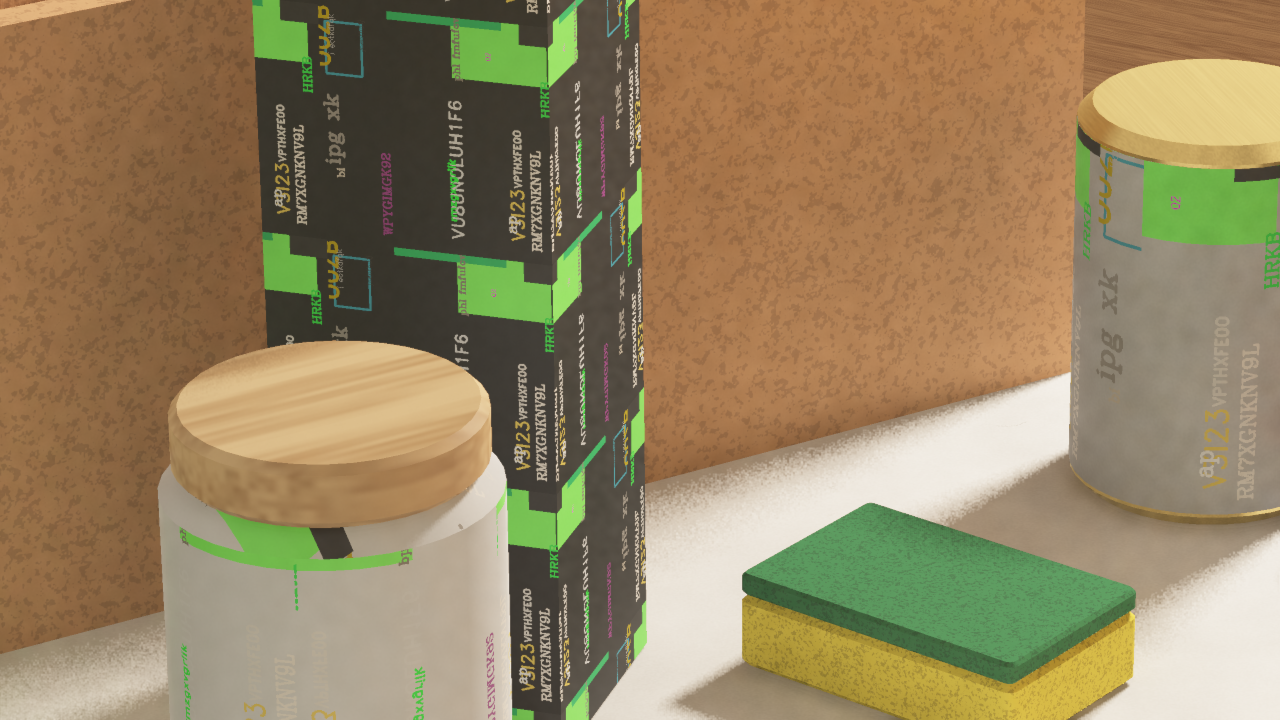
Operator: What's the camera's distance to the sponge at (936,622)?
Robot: 1.28 meters.
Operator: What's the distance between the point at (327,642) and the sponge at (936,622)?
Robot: 0.22 meters.
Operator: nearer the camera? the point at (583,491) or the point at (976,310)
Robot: The point at (583,491).
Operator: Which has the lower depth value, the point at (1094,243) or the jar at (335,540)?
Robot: The jar at (335,540).
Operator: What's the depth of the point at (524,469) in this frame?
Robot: 1.24 meters.
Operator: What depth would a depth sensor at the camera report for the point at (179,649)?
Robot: 1.13 meters.
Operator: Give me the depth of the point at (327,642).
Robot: 1.11 meters.
